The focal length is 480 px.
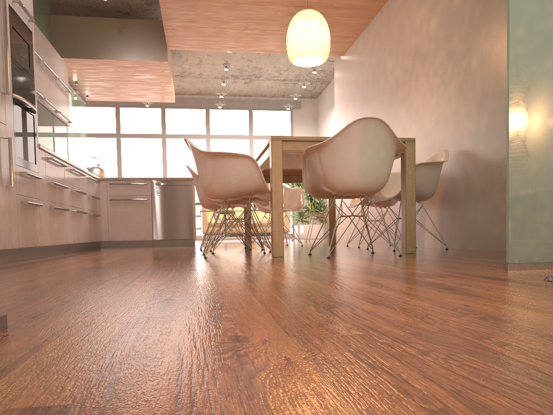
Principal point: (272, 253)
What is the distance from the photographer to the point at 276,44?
6661mm

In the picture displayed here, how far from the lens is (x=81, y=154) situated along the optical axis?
8.28 meters

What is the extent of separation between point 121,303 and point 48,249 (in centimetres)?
316

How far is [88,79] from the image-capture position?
24.6 ft

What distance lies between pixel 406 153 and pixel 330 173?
0.66 metres

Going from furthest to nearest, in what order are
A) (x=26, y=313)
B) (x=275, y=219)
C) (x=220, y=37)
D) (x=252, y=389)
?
1. (x=220, y=37)
2. (x=275, y=219)
3. (x=26, y=313)
4. (x=252, y=389)

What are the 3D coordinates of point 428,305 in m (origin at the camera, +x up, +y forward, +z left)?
(-0.12, 1.07, -0.35)

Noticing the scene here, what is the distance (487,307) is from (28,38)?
3858mm

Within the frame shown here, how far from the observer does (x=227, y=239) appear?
450 inches

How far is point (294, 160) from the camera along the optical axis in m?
4.13

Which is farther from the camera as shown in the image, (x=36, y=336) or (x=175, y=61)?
(x=175, y=61)

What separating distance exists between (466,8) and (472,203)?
160cm

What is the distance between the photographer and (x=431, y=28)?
4.49 meters

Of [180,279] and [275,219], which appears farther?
[275,219]

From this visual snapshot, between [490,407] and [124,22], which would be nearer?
[490,407]

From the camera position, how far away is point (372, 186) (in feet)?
10.1

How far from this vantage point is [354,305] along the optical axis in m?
1.10

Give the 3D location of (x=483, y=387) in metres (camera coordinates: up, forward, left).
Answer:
(-0.14, 0.52, -0.23)

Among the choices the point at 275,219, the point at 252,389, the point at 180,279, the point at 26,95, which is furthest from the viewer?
the point at 26,95

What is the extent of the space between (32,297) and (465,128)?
3662mm

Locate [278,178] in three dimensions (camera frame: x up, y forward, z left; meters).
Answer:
(0.51, 3.20, -0.04)

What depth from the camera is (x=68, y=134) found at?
7467mm

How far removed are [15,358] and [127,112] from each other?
11.2m
